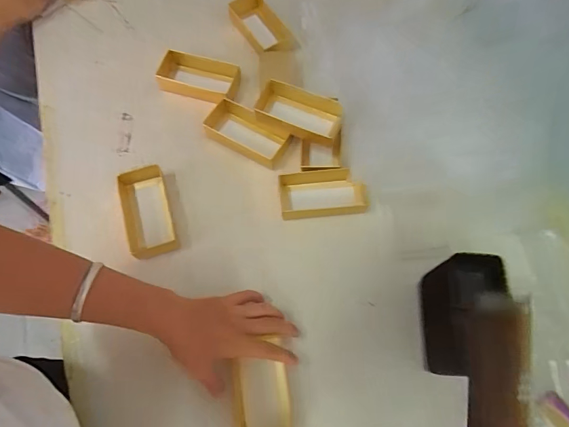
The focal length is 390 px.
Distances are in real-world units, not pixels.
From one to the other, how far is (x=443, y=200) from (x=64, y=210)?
1.682ft

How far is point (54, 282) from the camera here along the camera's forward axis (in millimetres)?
342

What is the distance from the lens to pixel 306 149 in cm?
55.8

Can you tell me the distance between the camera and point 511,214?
0.502 m

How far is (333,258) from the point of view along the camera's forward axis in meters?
0.511

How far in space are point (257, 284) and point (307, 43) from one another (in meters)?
0.377

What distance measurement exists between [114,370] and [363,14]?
0.568m

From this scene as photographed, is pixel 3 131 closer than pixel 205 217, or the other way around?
pixel 205 217

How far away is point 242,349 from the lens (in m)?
0.416

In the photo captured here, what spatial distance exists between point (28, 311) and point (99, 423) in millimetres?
179

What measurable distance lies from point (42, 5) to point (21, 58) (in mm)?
174

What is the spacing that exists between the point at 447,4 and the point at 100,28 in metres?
0.572

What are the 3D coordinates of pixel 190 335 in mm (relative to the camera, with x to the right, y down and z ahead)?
(-94, 123, 396)

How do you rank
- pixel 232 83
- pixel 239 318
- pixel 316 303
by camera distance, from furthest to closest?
pixel 232 83, pixel 316 303, pixel 239 318

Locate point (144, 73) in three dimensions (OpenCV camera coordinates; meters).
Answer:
(-0.224, -0.224, 0.644)

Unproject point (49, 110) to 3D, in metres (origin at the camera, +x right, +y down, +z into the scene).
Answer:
(-0.349, -0.152, 0.600)

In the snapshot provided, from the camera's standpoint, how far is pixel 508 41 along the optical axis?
0.472 metres

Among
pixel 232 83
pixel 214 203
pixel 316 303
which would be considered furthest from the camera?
pixel 232 83

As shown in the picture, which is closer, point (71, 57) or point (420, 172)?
point (420, 172)

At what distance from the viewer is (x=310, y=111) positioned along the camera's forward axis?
0.559 m

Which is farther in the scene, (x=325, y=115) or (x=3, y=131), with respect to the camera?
(x=3, y=131)

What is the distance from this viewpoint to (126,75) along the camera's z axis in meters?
0.643

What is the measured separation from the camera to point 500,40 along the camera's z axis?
18.56 inches
